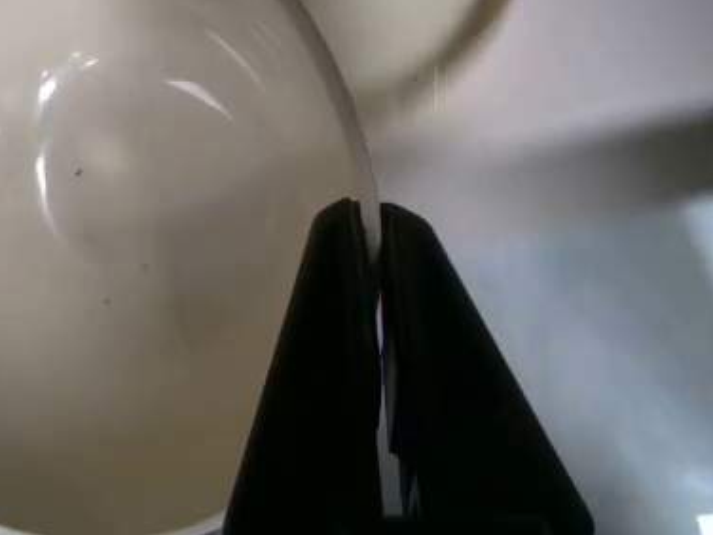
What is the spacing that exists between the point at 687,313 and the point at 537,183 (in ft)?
0.654

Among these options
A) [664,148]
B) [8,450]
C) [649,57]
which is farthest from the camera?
[664,148]

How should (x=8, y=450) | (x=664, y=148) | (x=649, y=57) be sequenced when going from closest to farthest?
(x=8, y=450) < (x=649, y=57) < (x=664, y=148)

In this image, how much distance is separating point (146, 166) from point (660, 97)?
18.3 centimetres

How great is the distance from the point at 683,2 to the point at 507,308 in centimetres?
41.8

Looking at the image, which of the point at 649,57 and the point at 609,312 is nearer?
the point at 649,57

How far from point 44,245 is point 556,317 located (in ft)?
1.711

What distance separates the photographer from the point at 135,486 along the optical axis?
0.155 metres

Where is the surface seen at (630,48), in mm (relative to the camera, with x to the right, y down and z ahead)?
(102, -82, 234)

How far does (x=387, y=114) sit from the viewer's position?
26.1 cm

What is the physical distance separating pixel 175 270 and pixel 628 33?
18.7 centimetres

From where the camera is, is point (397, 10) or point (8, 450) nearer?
point (8, 450)

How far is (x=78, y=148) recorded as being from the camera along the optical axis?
0.556 ft

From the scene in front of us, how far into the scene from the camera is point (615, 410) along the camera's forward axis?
598mm

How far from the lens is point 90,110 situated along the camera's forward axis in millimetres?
167

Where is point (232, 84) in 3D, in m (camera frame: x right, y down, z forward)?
(-0.031, -0.047, 0.155)

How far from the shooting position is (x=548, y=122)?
0.242m

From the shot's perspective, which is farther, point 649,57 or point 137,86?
point 649,57

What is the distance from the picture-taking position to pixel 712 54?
22.6 centimetres

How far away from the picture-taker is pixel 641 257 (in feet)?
1.934

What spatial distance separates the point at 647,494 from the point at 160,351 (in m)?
0.557

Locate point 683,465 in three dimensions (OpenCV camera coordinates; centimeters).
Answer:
(29.4, 17.8, 58.3)

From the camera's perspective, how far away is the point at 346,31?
266 mm
